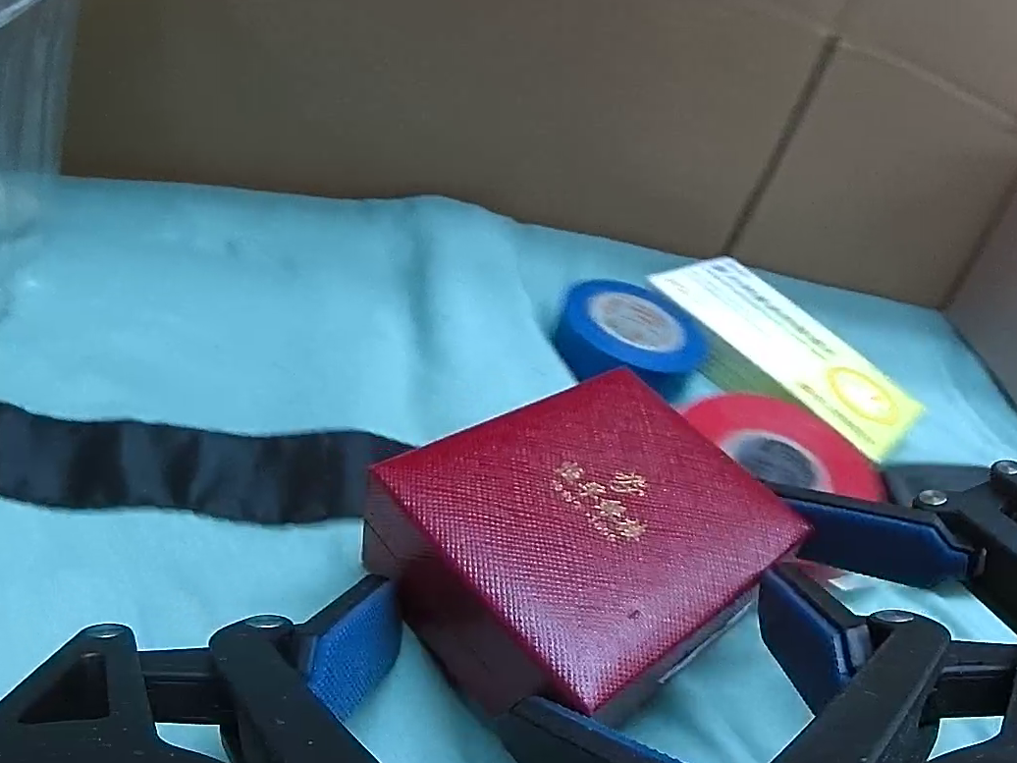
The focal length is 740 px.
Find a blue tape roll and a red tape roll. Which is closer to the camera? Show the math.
Blue tape roll: at (609, 325), depth ≈ 26.7 cm
Red tape roll: at (778, 440), depth ≈ 23.7 cm
Comparison: 23.7 < 26.7
Closer to the camera: red tape roll
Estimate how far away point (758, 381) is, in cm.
28.1
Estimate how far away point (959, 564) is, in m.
0.147
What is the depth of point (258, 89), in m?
0.261
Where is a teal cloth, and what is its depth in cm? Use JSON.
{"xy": [243, 312], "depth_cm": 23.2}
